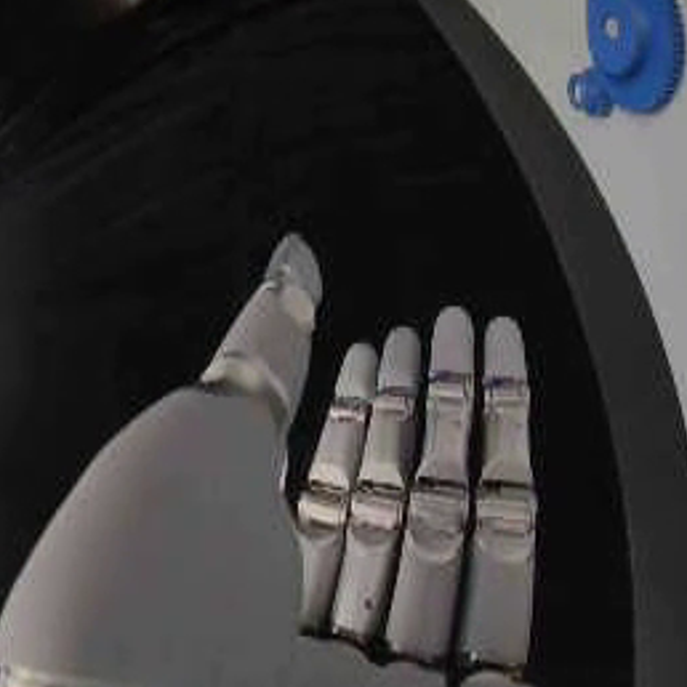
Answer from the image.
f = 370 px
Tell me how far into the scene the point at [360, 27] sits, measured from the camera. The point at [360, 27] has a depth from the camera of 104 centimetres.
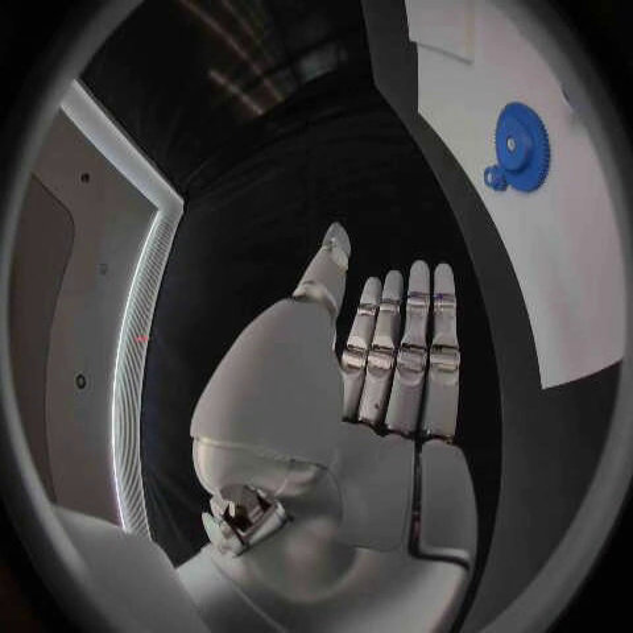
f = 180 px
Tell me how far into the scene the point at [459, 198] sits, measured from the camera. The point at [459, 198] has a depth from the camera of 19 centimetres.
